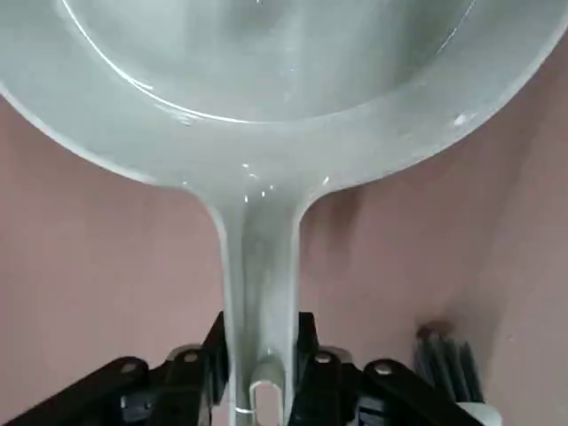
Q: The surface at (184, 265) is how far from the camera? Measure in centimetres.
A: ~22.6 centimeters
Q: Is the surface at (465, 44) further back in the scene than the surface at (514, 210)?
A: no
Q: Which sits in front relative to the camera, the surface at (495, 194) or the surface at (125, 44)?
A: the surface at (125, 44)
